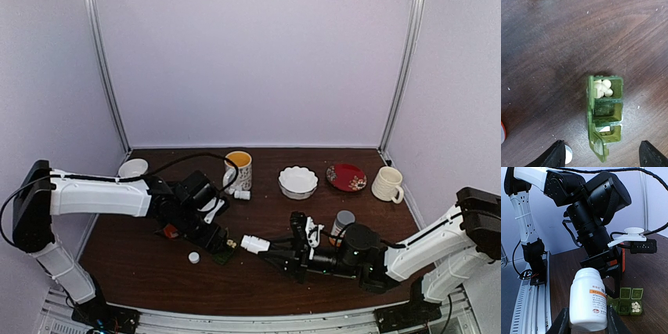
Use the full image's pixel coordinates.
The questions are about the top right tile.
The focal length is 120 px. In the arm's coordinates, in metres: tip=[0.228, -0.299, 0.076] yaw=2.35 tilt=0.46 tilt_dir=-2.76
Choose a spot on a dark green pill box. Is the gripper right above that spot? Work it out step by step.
Dark green pill box: at (605, 116)
Spot straight below the gripper: (601, 143)
Error right in the picture ≈ 0.015 m
Error up in the picture ≈ 0.013 m
Picture right, in the arm's axes = (cos(yaw), sin(yaw)) = (cos(2.35), sin(2.35)) = (-0.703, 0.711)
Picture up, in the arm's axes = (-sin(yaw), cos(yaw)) = (-0.711, -0.703)
Move = error right × picture right + error up × picture up = 0.015 × (-0.703, 0.711) + 0.013 × (-0.711, -0.703) = (-0.020, 0.002) m
New position = tip + move = (0.228, -0.299) + (-0.020, 0.002) = (0.208, -0.297) m
Distance to move = √((-0.020)² + 0.002²) = 0.02010 m
Lined up (within 0.02 m)? 0.02010 ≥ 0.02, so no
